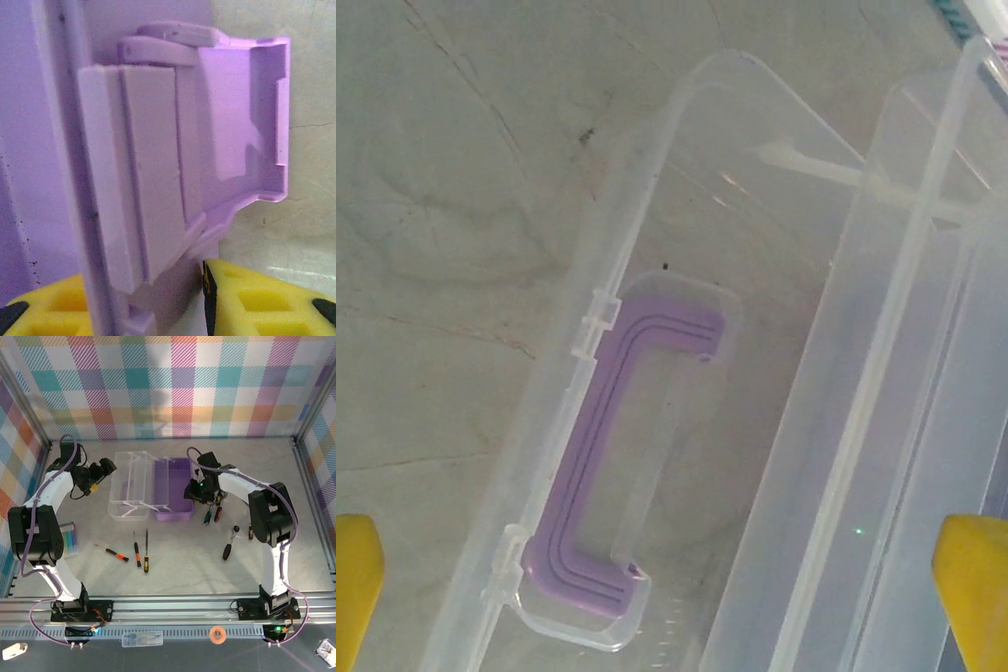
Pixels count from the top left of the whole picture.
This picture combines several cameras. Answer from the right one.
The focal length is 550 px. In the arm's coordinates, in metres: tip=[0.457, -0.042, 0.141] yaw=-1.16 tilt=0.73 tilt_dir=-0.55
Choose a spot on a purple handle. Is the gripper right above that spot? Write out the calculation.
Purple handle: pixel (586, 446)
Where the gripper would land: (452, 425)
Error right in the image ≈ 0.052 m
Error up in the image ≈ -0.015 m
Image right, in the arm's axes = (cos(yaw), sin(yaw)) = (cos(-1.16), sin(-1.16)) = (0.399, -0.917)
Image up, in the arm's axes = (-sin(yaw), cos(yaw)) = (0.917, 0.399)
Move = error right × image right + error up × image up = 0.052 × (0.399, -0.917) + (-0.015) × (0.917, 0.399) = (0.007, -0.054) m
New position = tip + move = (0.457, -0.042) + (0.007, -0.054) = (0.464, -0.096) m
Distance to move = √(0.007² + (-0.054)²) = 0.054 m
Lined up (within 0.02 m)? 0.054 ≥ 0.02, so no
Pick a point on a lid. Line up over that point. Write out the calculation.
Lid: pixel (773, 281)
Where the gripper would land: (452, 425)
Error right in the image ≈ 0.154 m
Error up in the image ≈ 0.052 m
Image right, in the arm's axes = (cos(yaw), sin(yaw)) = (cos(-1.16), sin(-1.16)) = (0.399, -0.917)
Image up, in the arm's axes = (-sin(yaw), cos(yaw)) = (0.917, 0.399)
Move = error right × image right + error up × image up = 0.154 × (0.399, -0.917) + 0.052 × (0.917, 0.399) = (0.109, -0.120) m
New position = tip + move = (0.457, -0.042) + (0.109, -0.120) = (0.566, -0.162) m
Distance to move = √(0.109² + (-0.120)²) = 0.162 m
Already lined up (within 0.02 m)? 0.162 ≥ 0.02, so no
